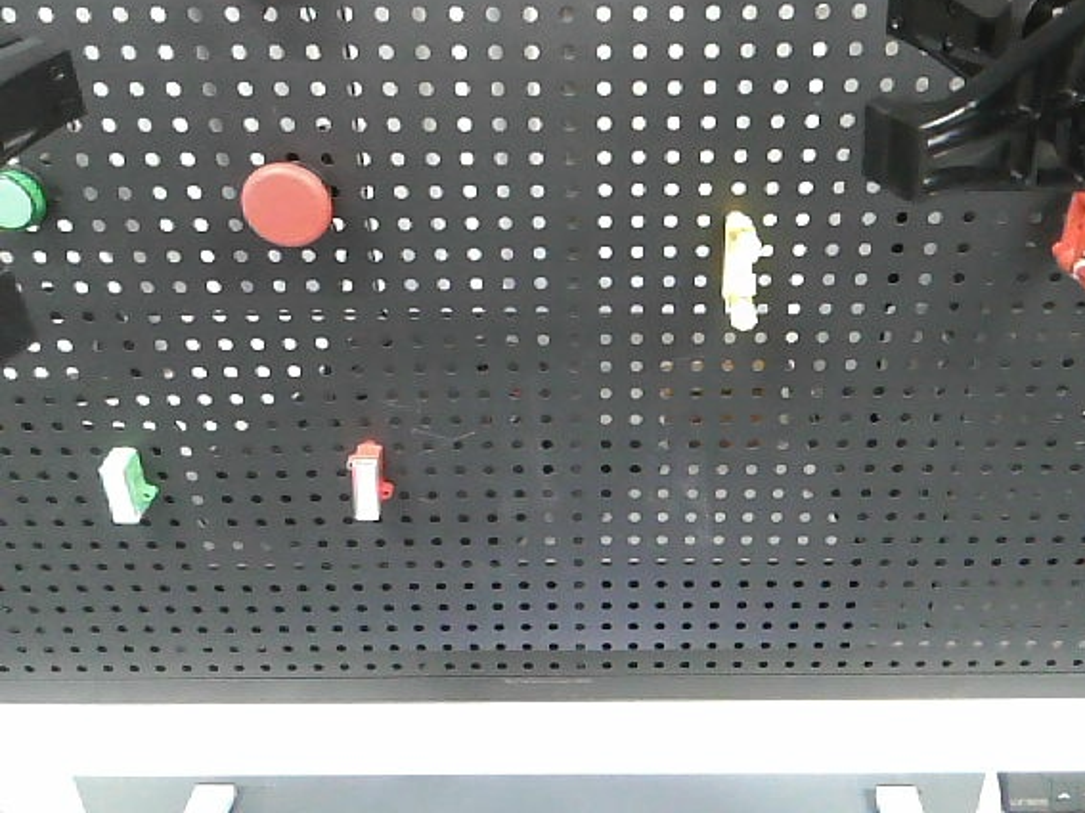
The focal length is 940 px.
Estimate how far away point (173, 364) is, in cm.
48.0
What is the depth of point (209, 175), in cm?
43.7
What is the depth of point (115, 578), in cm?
54.3
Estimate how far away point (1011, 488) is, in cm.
51.9
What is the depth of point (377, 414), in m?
0.494
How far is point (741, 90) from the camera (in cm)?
42.2
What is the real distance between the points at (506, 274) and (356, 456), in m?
0.131
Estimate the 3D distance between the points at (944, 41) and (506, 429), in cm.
30.1
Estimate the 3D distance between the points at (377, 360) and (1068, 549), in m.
0.398
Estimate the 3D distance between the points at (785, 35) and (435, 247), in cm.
18.7
